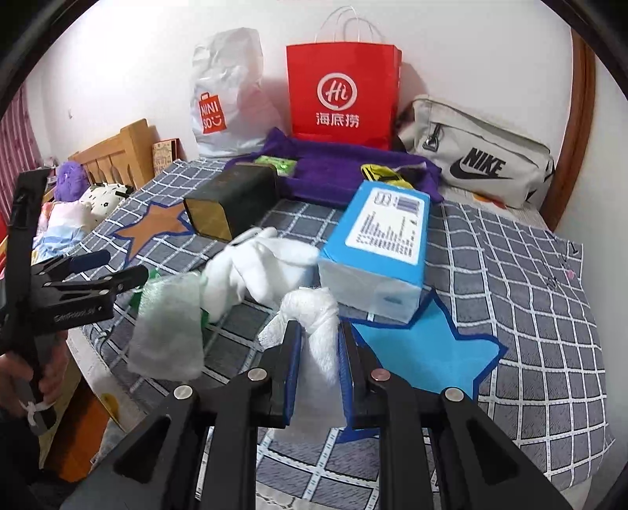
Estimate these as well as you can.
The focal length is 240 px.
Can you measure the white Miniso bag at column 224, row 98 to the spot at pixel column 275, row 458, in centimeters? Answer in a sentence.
The distance from the white Miniso bag at column 224, row 98 to the spot at pixel column 275, row 458 is 58.4 cm.
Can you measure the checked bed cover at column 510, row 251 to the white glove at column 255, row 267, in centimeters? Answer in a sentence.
The distance from the checked bed cover at column 510, row 251 to the white glove at column 255, row 267 is 36.0 cm.
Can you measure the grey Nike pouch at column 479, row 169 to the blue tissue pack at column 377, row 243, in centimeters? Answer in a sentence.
The distance from the grey Nike pouch at column 479, row 169 to the blue tissue pack at column 377, row 243 is 35.9 cm.
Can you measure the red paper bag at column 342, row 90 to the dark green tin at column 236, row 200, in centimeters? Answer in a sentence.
The distance from the red paper bag at column 342, row 90 to the dark green tin at column 236, row 200 is 33.6 cm.
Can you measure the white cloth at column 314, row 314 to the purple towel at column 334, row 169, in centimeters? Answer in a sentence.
The distance from the white cloth at column 314, row 314 to the purple towel at column 334, row 169 is 39.4 cm.
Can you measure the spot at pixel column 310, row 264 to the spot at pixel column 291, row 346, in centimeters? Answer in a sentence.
The distance from the spot at pixel column 310, row 264 to the spot at pixel column 291, row 346 is 13.0 cm.
